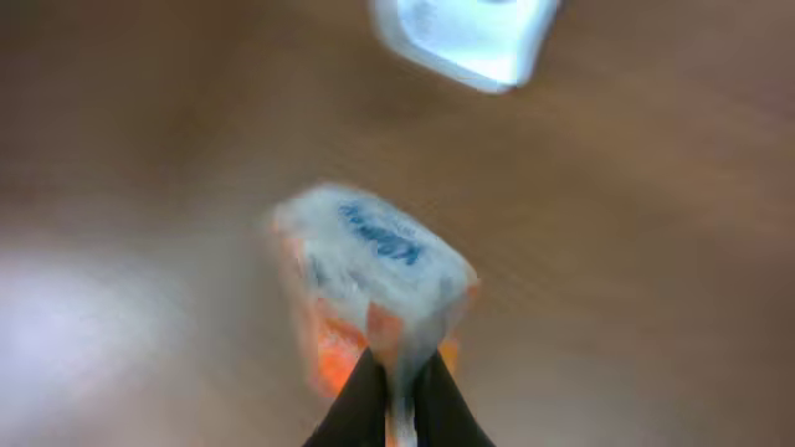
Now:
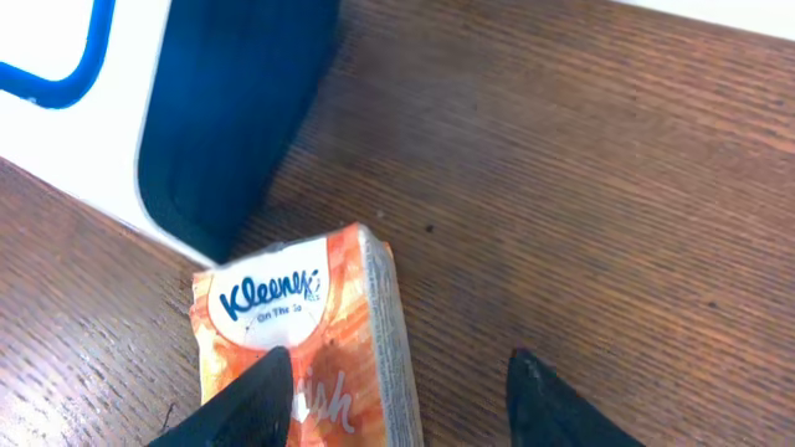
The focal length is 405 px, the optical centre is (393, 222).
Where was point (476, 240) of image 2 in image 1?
[634, 77]
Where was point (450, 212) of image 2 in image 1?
[621, 63]
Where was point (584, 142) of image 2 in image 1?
[699, 27]
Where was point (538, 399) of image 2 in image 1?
on the gripper
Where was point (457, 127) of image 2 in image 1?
[629, 16]
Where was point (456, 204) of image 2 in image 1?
[625, 59]
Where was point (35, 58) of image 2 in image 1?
out of view
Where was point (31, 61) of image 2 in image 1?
out of view
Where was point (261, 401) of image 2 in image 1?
on the gripper
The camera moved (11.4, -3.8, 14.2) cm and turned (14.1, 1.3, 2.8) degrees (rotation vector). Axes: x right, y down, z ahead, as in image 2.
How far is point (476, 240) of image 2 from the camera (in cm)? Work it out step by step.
Match in image 1: (634, 77)
Lens distortion: small
Without the rotation = (634, 77) rotated by (-14.1, -1.3, -2.8) degrees = (604, 173)
Parallax in x = 604 - 476 = 128 px
Pixels from centre = 604 - 393 = 211 px
Depth = (focal length * move right - pixels from centre * move ahead) / parallax = (405 * 11.4 - 211 * 14.2) / 128 = (4617 - 2996.2) / 128 = 1620.8 / 128 = 12.7 cm
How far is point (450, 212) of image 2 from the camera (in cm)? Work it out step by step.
Match in image 1: (621, 63)
Lens distortion: small
Without the rotation = (621, 63) rotated by (-14.1, -1.3, -2.8) degrees = (590, 161)
Parallax in x = 590 - 450 = 140 px
Pixels from centre = 590 - 393 = 197 px
Depth = (focal length * move right - pixels from centre * move ahead) / parallax = (405 * 11.4 - 197 * 14.2) / 140 = (4617 - 2797.4) / 140 = 1819.6 / 140 = 13.0 cm
